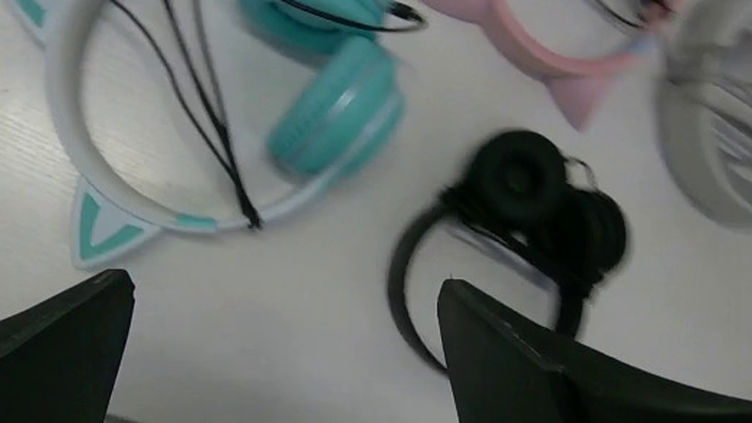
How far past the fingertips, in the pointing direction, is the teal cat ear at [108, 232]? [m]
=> 0.110 m.
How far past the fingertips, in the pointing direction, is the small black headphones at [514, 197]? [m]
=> 0.166 m.
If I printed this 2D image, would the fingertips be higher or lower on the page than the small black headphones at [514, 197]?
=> Lower.
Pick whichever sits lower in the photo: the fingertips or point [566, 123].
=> The fingertips.
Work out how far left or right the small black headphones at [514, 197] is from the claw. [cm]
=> Right 14.1 cm.
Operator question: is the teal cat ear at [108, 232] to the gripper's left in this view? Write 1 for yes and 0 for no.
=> 1
